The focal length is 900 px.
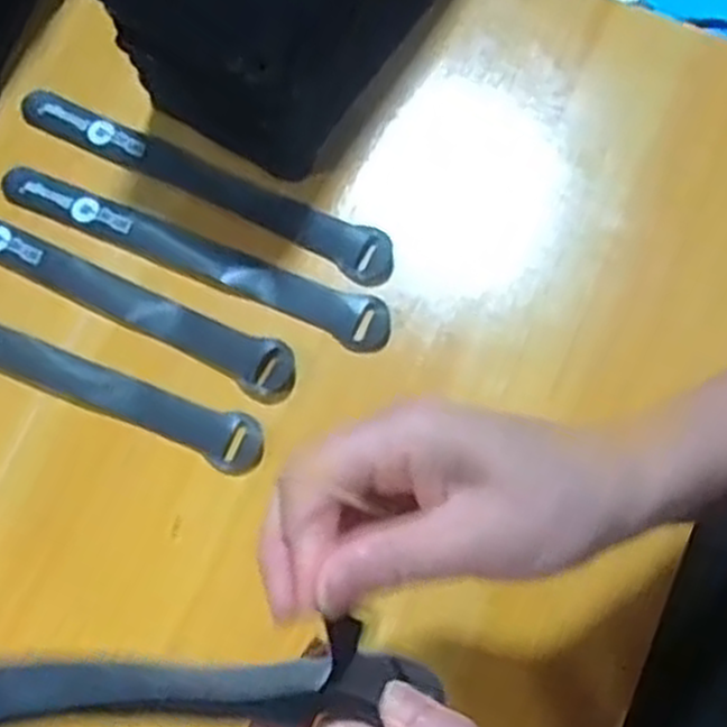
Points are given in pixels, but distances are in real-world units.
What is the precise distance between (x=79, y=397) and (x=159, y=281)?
0.222ft

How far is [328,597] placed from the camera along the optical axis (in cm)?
25.5

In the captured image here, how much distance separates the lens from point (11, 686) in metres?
0.23

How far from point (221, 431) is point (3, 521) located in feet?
0.34

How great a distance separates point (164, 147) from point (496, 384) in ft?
0.68

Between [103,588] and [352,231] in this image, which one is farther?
[352,231]

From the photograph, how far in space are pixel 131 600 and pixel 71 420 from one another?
0.09 m

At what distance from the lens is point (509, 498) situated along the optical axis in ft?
0.86

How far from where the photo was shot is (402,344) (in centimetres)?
43.4

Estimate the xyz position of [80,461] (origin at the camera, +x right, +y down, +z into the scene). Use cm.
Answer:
(-12.8, 4.6, 42.8)

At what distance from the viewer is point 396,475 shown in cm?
26.9

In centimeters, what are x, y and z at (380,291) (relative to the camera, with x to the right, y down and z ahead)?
(0.9, -3.4, 44.4)

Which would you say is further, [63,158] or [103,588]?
[63,158]

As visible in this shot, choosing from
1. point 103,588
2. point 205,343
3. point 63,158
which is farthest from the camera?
point 63,158

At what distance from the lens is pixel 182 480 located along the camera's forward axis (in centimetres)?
41.9

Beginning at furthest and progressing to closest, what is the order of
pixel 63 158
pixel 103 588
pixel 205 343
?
pixel 63 158, pixel 205 343, pixel 103 588

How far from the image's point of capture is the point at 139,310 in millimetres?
452

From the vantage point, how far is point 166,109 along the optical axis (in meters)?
0.49

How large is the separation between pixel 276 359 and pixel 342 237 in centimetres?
7.0

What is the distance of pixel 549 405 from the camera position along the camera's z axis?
0.43 meters

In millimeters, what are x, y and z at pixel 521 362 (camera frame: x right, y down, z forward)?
(77, 0, 436)

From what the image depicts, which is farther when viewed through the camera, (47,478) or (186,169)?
(186,169)

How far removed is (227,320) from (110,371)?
2.33 inches
